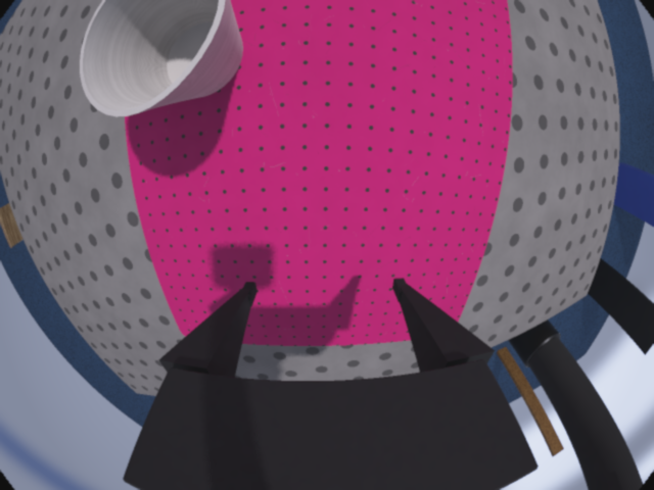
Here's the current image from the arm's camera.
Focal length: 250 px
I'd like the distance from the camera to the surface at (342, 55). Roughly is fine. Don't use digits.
one hundred thirty-four millimetres
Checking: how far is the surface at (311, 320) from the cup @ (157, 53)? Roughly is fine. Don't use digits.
two hundred sixty-seven millimetres
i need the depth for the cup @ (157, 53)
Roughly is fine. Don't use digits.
one hundred seven millimetres
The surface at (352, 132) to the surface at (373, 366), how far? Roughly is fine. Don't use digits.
two hundred sixty-six millimetres
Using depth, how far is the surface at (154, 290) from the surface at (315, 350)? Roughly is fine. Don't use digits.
one hundred eighty-nine millimetres
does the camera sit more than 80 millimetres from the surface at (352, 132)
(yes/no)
yes
